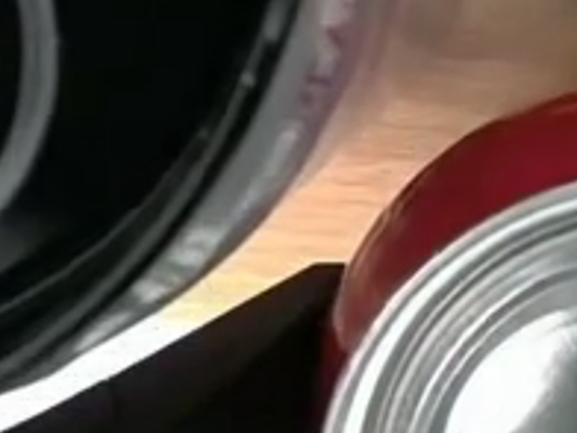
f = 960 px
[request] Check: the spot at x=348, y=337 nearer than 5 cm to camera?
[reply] No
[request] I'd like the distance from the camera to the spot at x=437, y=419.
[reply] 7.4 cm
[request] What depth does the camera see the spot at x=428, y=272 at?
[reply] 7.2 cm
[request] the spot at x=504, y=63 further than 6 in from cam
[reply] Yes
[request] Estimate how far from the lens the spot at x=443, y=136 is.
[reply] 19.1 cm
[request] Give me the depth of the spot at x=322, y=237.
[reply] 19.8 cm
